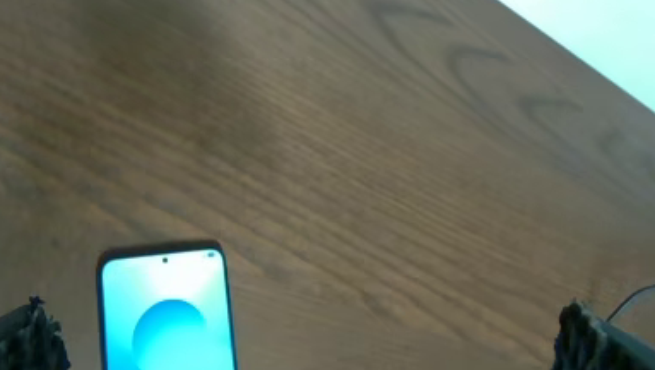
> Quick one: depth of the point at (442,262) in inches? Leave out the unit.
18.0
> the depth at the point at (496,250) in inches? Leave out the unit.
19.5
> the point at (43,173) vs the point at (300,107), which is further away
point at (300,107)
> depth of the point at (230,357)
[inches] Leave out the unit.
13.2
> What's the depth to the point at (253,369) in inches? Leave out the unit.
13.8
